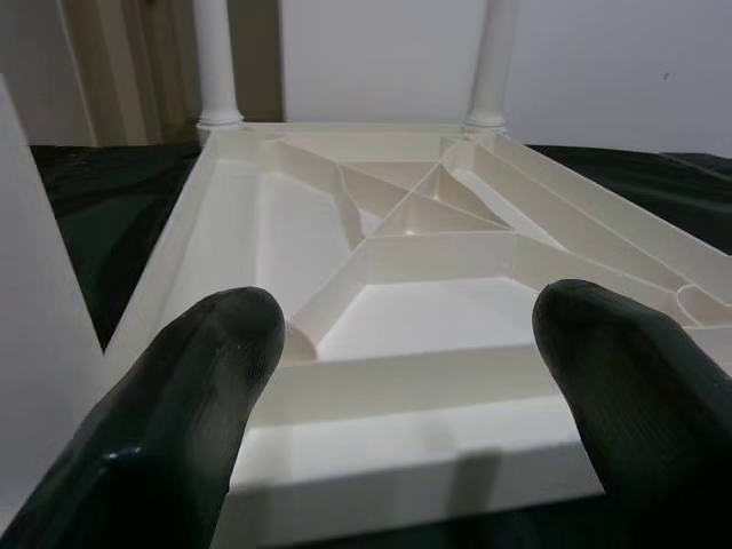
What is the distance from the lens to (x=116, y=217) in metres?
0.34

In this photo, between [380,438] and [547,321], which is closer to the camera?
[547,321]

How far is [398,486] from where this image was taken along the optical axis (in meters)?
0.14

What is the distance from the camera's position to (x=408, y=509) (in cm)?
14.7

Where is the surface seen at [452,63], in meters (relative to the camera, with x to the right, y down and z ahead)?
(0.100, -0.257, 0.567)

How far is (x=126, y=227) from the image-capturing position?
1.082 feet

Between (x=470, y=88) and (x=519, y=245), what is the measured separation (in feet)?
1.19

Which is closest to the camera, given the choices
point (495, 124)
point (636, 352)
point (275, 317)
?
point (636, 352)

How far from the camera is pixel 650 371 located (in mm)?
66

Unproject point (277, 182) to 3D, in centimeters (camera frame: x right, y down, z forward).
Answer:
(-9.1, -9.0, 45.7)

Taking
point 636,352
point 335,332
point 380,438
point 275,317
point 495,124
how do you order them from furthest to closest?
point 495,124
point 335,332
point 380,438
point 275,317
point 636,352

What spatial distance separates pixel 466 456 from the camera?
0.484ft

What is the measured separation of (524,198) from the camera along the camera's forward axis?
404mm

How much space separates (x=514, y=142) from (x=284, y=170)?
0.25 metres

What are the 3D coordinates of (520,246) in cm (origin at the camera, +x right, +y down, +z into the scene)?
(9.5, -1.7, 29.2)

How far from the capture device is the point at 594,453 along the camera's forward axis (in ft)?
0.27

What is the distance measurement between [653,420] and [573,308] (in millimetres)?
26

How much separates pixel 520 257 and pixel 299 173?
0.810 feet

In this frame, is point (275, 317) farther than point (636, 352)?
Yes

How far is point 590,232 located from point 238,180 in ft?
0.96

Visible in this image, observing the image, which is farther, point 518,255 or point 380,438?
point 518,255

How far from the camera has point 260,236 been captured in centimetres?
33.3
